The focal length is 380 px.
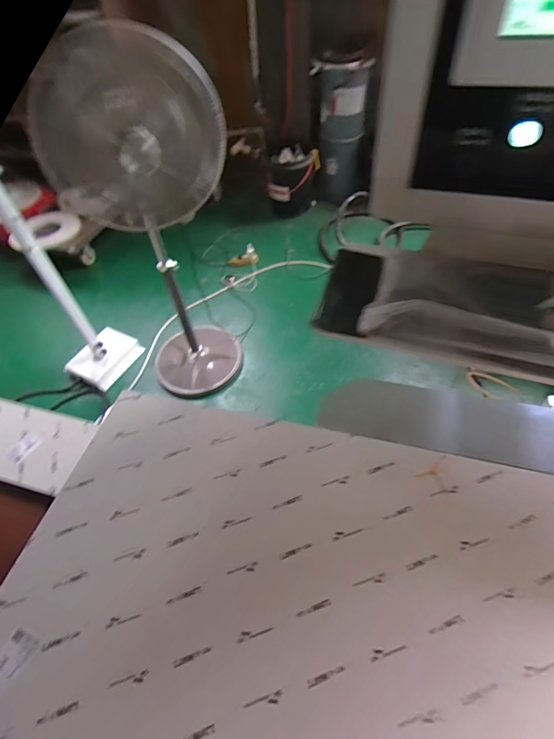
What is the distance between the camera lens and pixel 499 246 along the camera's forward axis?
573mm

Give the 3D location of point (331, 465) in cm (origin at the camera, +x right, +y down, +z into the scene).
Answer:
(7.8, 13.6, 54.8)

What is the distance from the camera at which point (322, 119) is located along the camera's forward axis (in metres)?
2.387

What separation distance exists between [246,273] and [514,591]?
210.8 cm

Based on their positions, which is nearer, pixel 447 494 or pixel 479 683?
pixel 479 683

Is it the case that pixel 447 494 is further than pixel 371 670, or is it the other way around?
pixel 447 494

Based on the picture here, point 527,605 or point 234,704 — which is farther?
point 527,605

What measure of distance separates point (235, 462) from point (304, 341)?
4.738ft

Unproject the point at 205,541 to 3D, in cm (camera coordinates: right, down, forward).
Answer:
(-9.2, 21.9, 49.0)

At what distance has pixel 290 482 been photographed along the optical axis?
1.758ft

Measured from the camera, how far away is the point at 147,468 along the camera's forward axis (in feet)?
1.815

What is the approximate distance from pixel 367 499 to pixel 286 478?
0.367 ft

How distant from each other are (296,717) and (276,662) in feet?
0.159

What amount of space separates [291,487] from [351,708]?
23.6 cm

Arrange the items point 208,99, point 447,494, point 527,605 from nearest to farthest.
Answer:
point 527,605 < point 447,494 < point 208,99

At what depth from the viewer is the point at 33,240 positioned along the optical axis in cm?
158.4

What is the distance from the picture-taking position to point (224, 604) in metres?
0.445

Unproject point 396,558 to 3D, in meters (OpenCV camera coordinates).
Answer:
(0.146, 0.231, 0.470)

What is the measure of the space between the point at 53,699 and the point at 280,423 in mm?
402

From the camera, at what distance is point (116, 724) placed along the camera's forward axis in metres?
0.384

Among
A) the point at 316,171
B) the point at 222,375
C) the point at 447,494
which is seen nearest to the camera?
the point at 447,494

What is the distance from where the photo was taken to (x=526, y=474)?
1.728 ft

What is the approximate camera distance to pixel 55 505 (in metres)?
0.527
